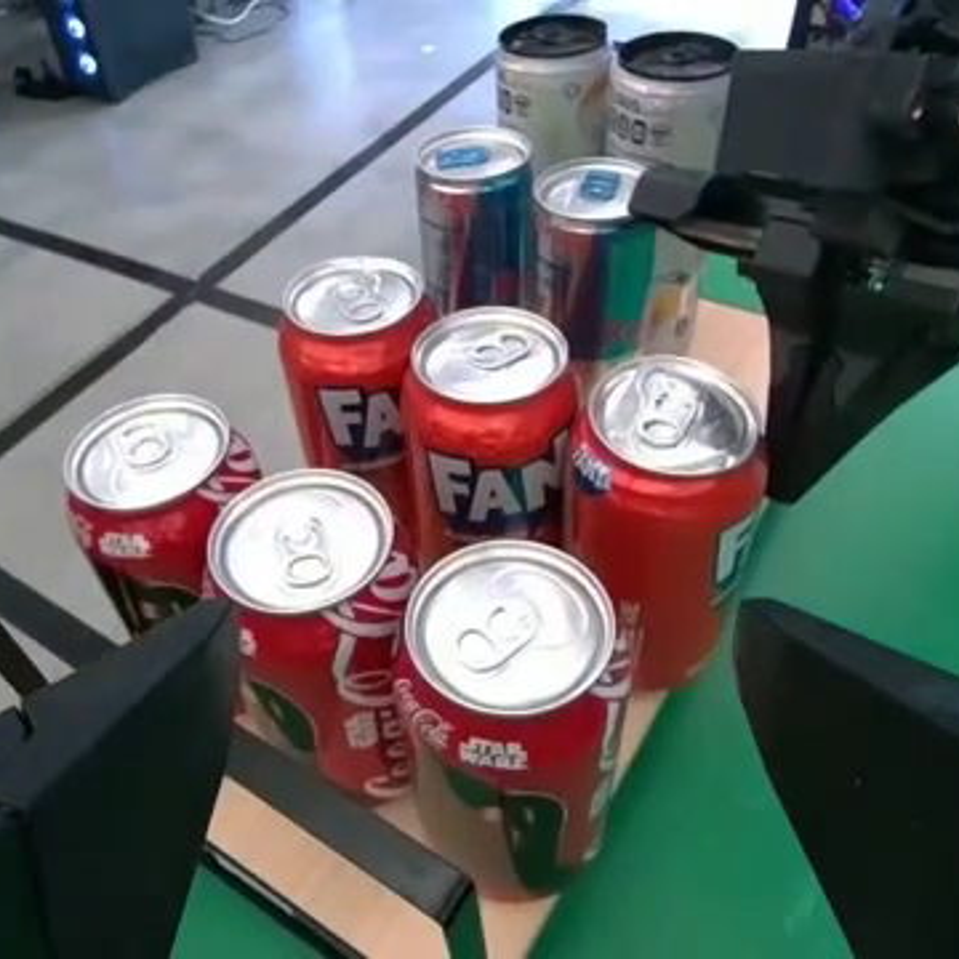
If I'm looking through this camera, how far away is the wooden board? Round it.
approximately 30 centimetres

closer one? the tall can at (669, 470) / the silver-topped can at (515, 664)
the silver-topped can

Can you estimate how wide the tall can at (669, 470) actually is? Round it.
approximately 6 centimetres

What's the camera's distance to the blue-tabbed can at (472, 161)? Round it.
approximately 38 centimetres

